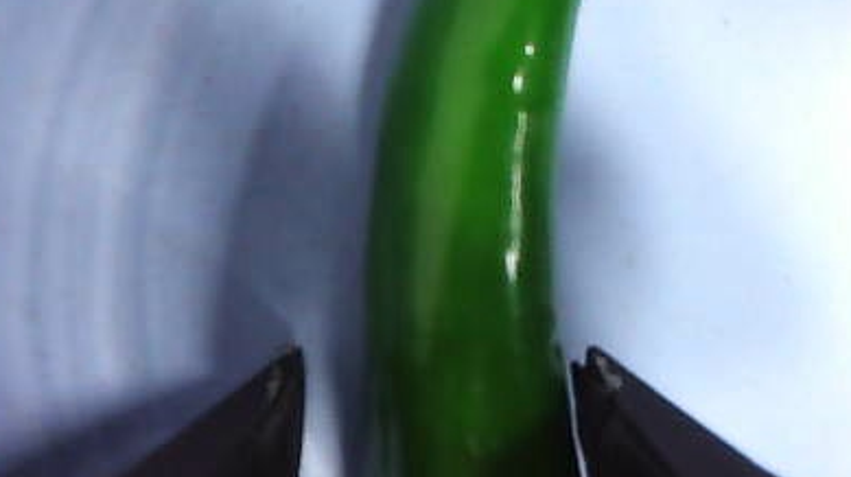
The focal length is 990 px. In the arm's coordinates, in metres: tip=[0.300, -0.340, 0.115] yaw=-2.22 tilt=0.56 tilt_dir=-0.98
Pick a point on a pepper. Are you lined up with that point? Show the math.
Pepper: at (495, 158)
Spot straight below the gripper: (442, 383)
Gap right in the image: about 0.004 m
Gap up in the image: about 0.028 m
Image right, in the arm's axes = (cos(yaw), sin(yaw)) = (cos(-2.22), sin(-2.22)) = (-0.605, -0.797)
Image up, in the arm's axes = (-sin(yaw), cos(yaw)) = (0.797, -0.605)
Move = gap right * image right + gap up * image up = 0.004 * (-0.605, -0.797) + 0.028 * (0.797, -0.605) = (0.020, -0.020) m
New position = tip + move = (0.300, -0.340) + (0.020, -0.020) = (0.320, -0.360) m
Distance to move = sqrt(0.020^2 + (-0.020)^2) = 0.028 m
Lined up (within 0.02 m)? 0.028 >= 0.02, so no
